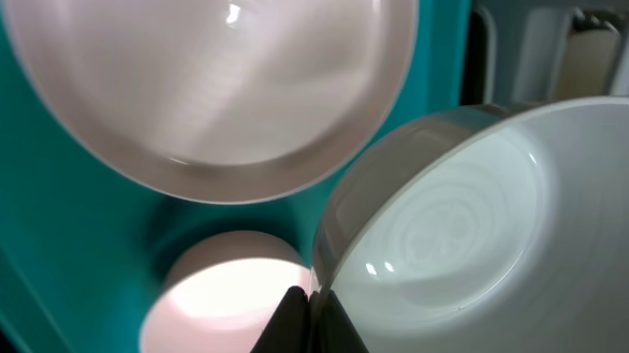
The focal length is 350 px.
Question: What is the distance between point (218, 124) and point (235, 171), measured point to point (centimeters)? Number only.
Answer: 2.9

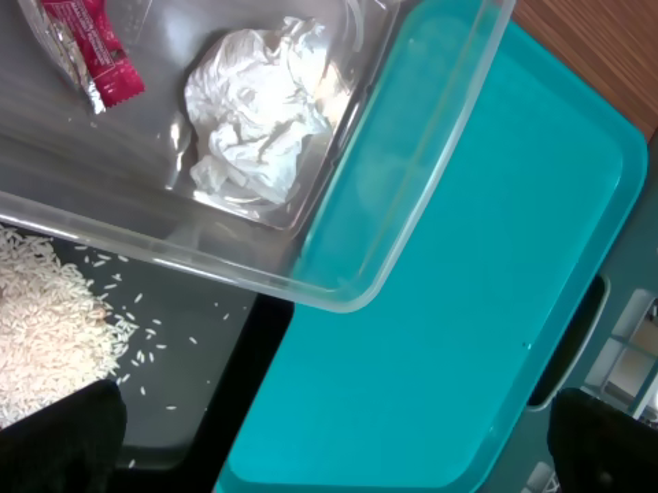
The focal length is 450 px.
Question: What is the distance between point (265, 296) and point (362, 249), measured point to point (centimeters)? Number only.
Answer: 10.2

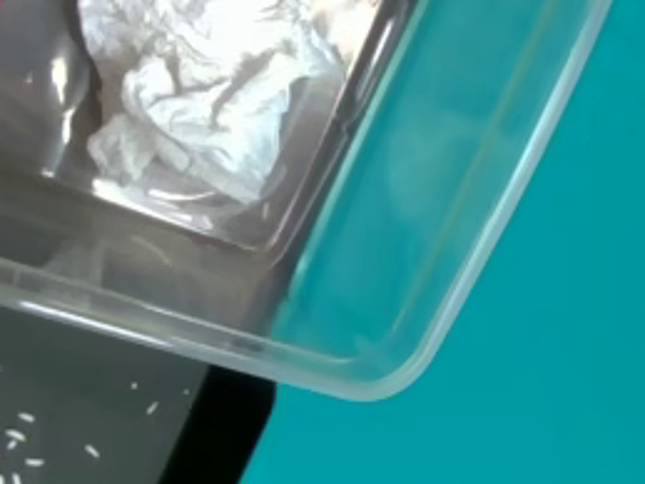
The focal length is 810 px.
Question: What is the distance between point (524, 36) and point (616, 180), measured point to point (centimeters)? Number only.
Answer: 15.8

